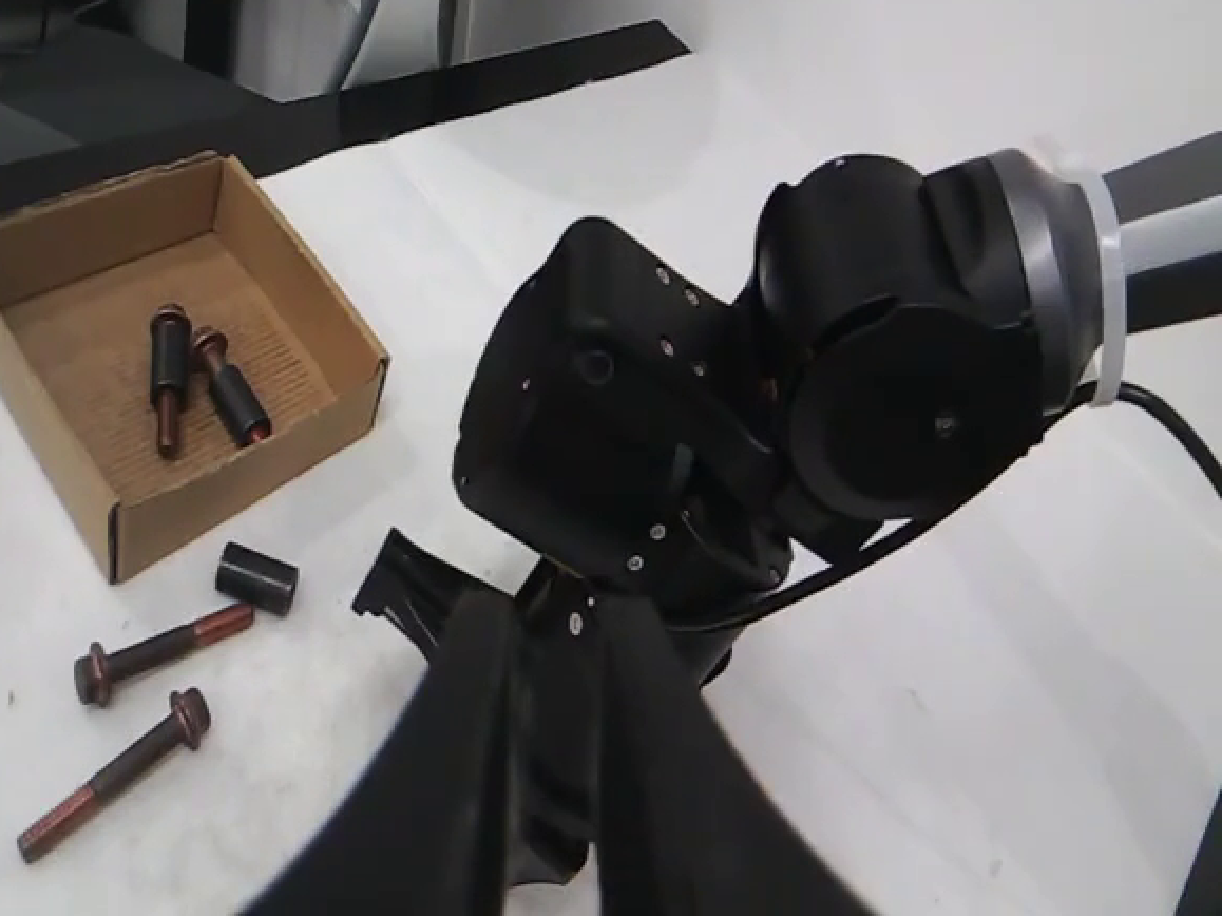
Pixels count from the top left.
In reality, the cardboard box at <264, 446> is 0.148 m wide.
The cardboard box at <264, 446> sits 0.427 m from the camera.
